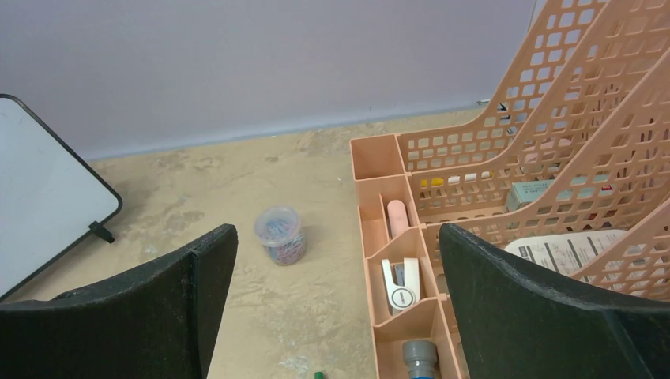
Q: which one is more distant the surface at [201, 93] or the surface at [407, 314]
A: Looks like the surface at [201, 93].
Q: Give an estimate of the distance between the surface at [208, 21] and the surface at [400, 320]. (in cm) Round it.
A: 52 cm or so.
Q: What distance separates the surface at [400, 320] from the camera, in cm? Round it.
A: It's roughly 33 cm from the lens.
